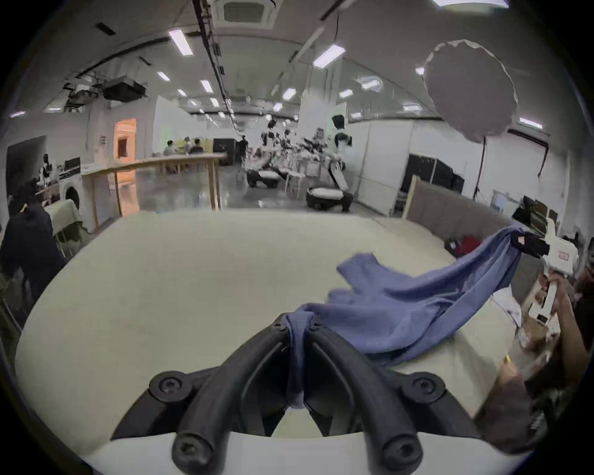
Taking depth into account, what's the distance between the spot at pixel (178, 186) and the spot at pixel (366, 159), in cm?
436.9 centimetres
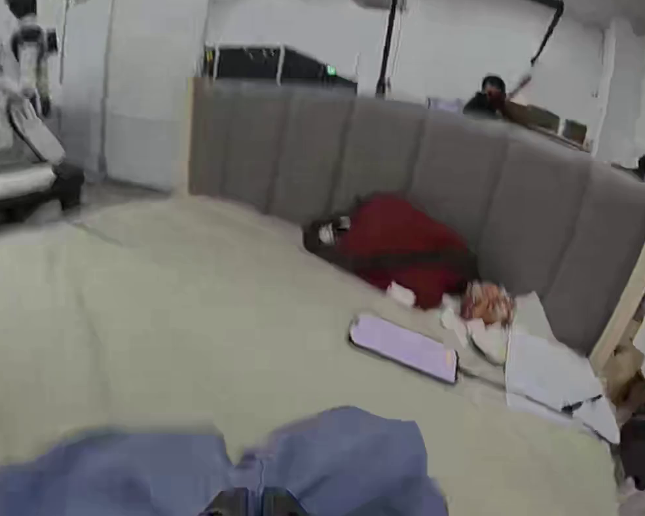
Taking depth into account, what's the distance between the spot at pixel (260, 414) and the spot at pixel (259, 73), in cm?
414.8 centimetres
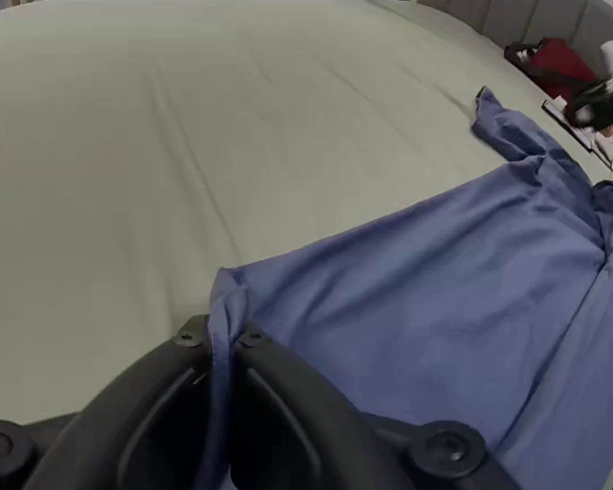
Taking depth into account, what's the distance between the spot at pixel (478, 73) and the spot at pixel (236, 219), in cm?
66.1 centimetres
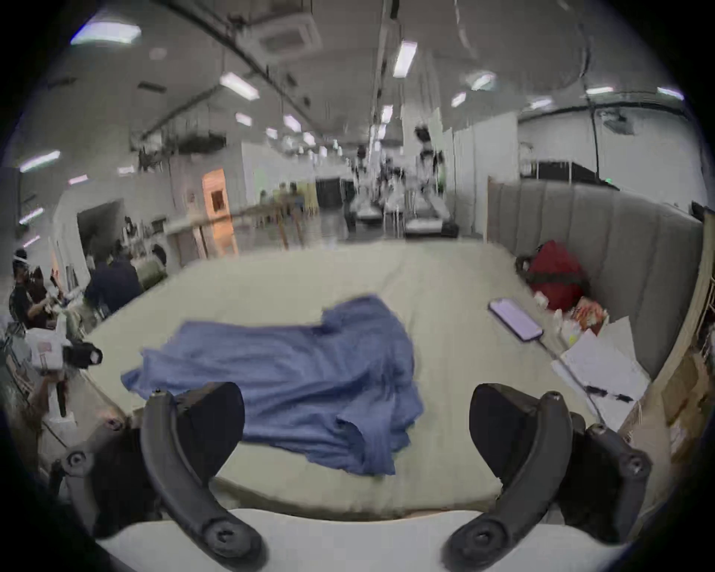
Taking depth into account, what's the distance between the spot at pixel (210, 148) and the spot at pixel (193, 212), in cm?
242.6 centimetres
